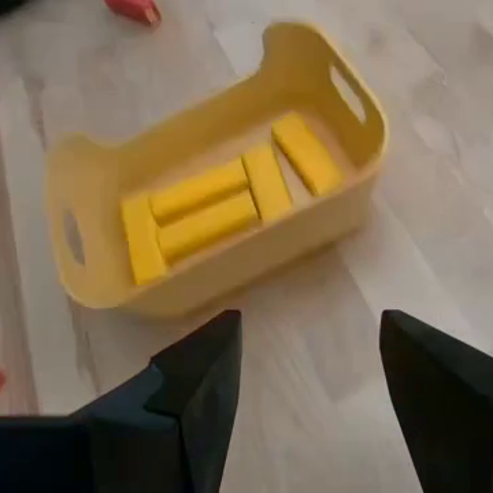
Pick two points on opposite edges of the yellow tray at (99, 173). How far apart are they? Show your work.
True size ≈ 20.2 cm
Edge pixels: (57, 266), (371, 95)
Size in the image = √((371 - 57)² + (266 - 95)²) = 358 px
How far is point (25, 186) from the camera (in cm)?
39.5
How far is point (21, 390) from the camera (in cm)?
31.2
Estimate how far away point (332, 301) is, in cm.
28.3
